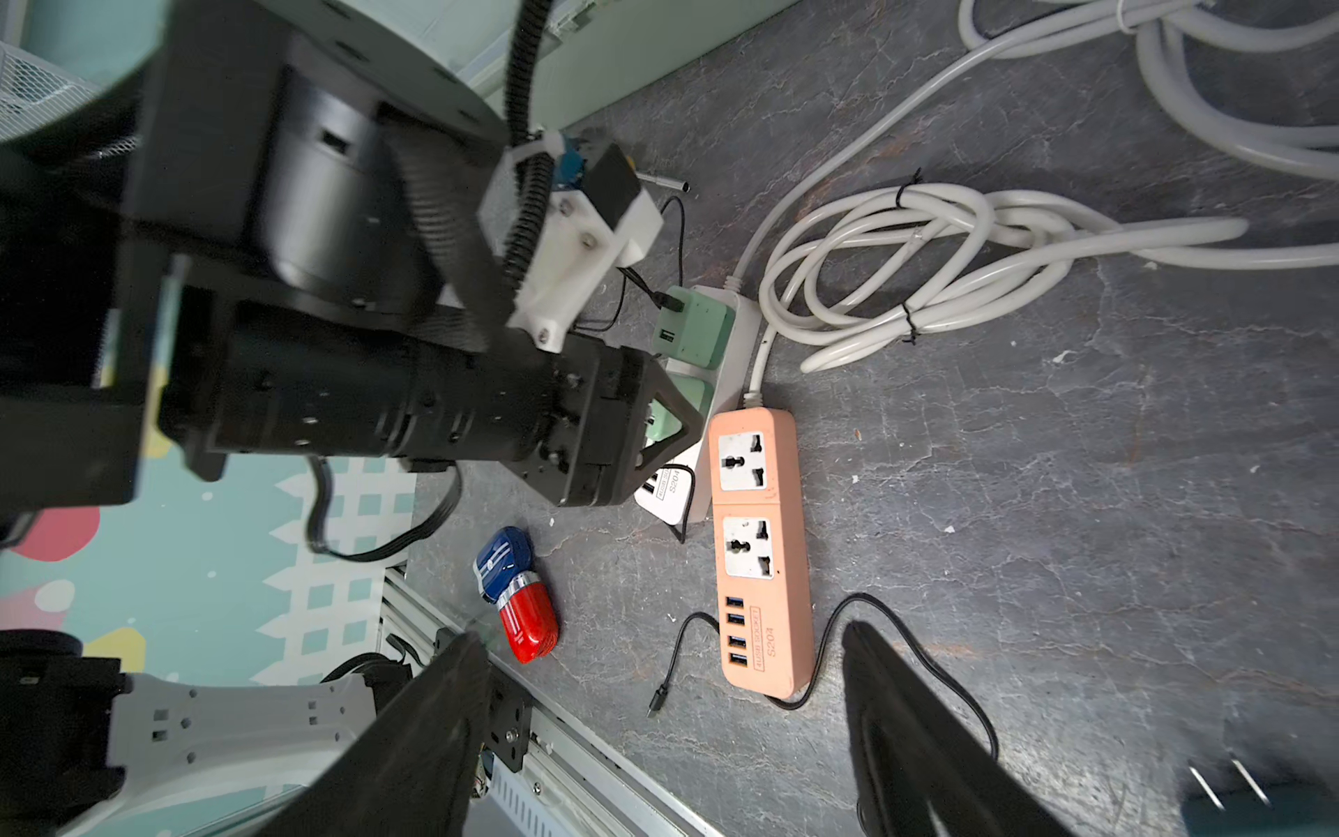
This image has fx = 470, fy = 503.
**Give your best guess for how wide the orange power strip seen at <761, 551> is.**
Something like 5.6 cm.

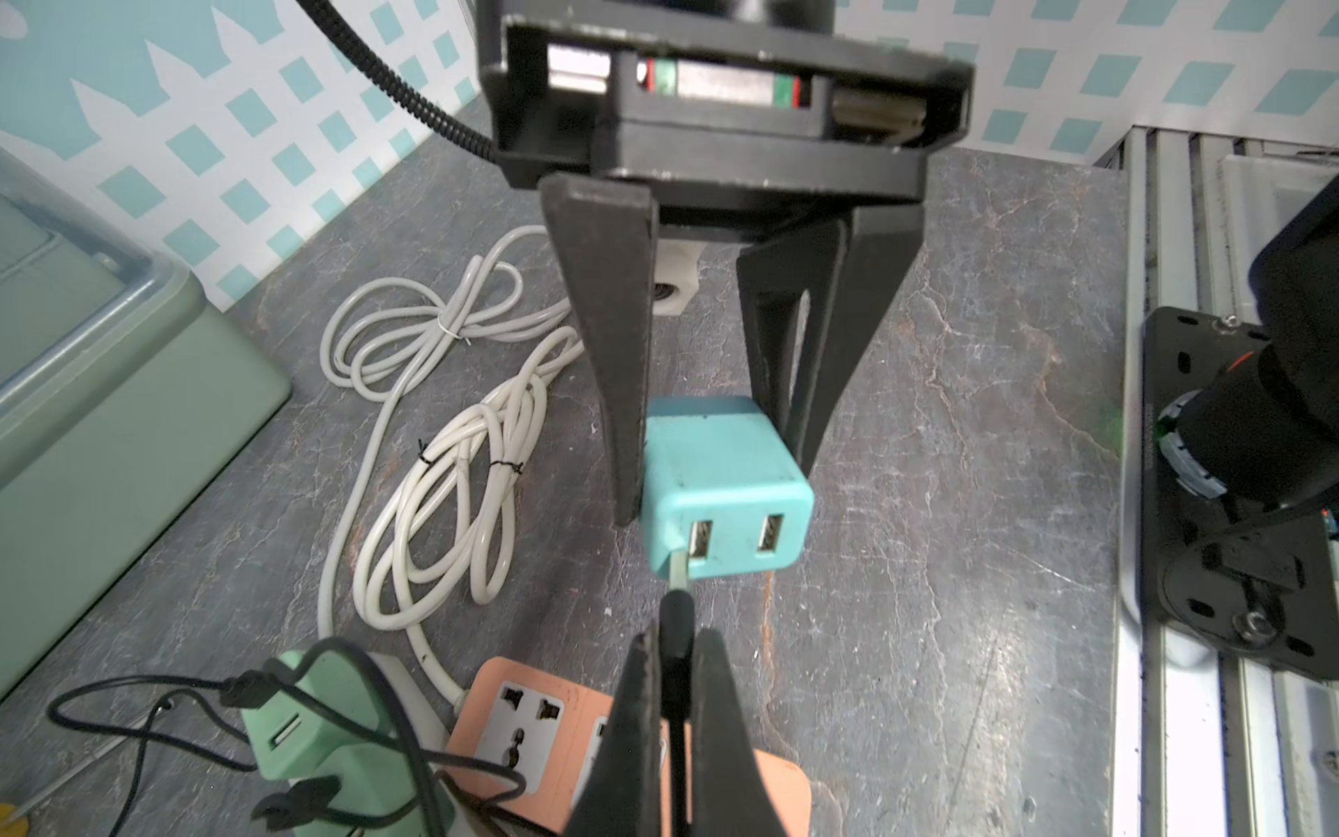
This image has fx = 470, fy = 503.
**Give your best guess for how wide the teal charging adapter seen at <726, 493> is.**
Something like 4.0 cm.

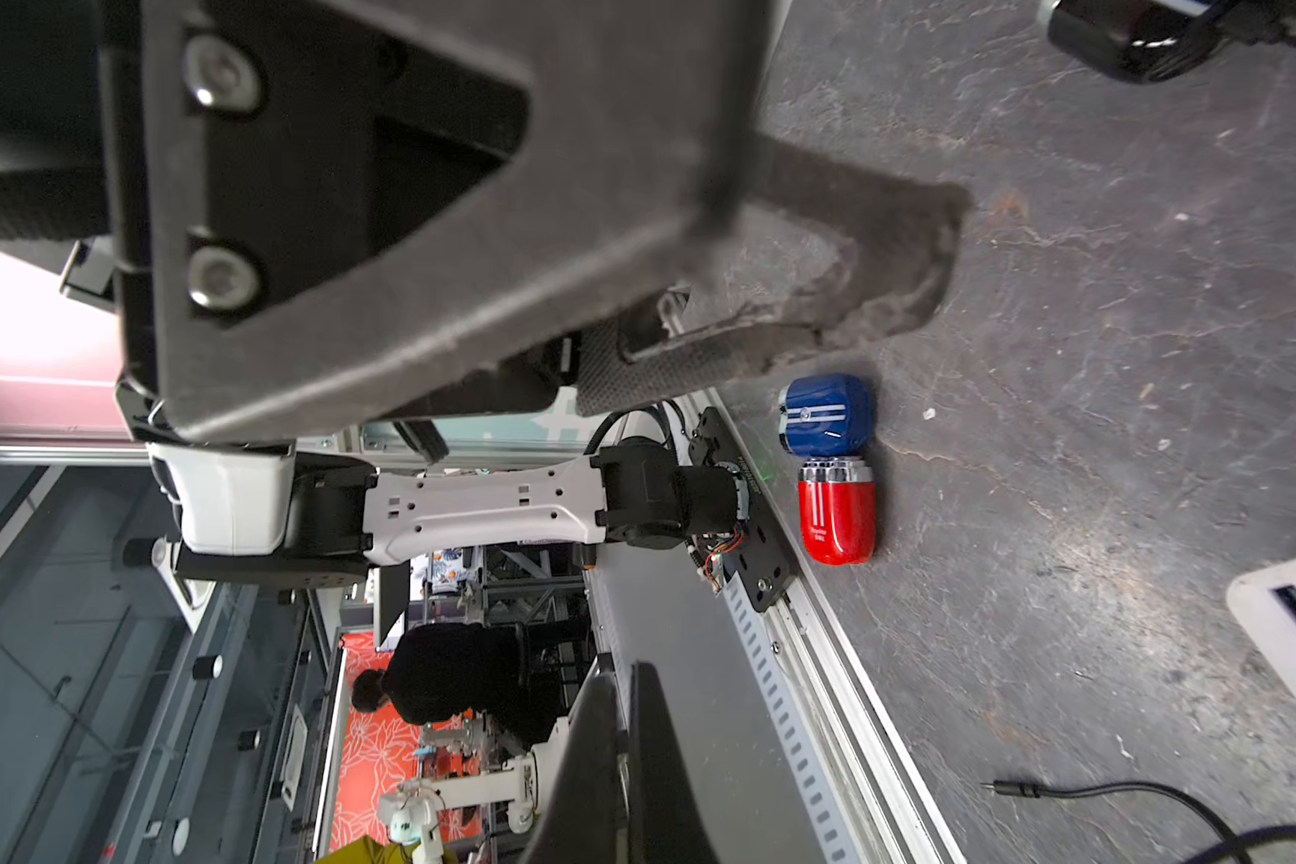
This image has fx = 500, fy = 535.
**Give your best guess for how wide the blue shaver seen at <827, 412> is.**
Something like 6.7 cm.

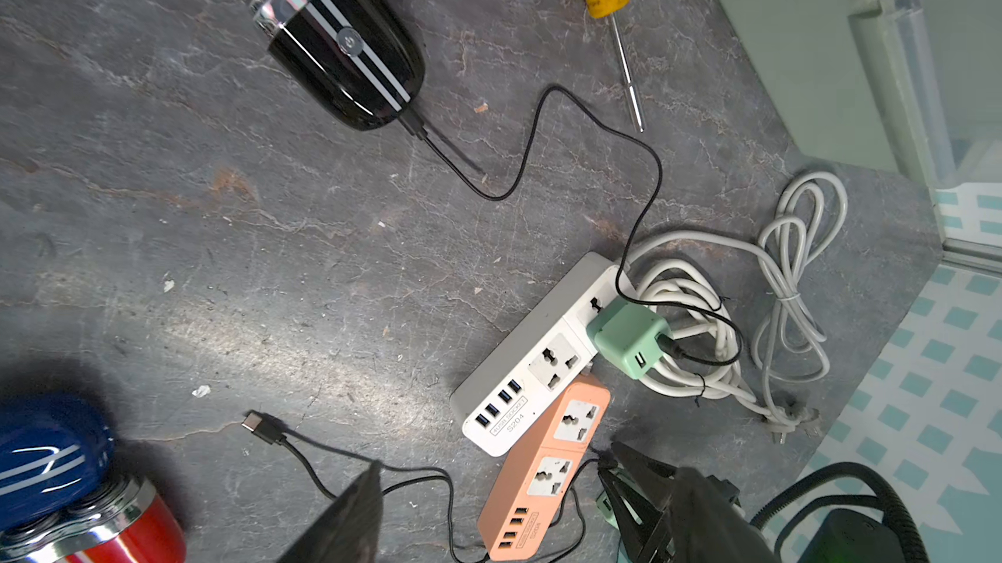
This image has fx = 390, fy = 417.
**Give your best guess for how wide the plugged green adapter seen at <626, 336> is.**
Something like 5.2 cm.

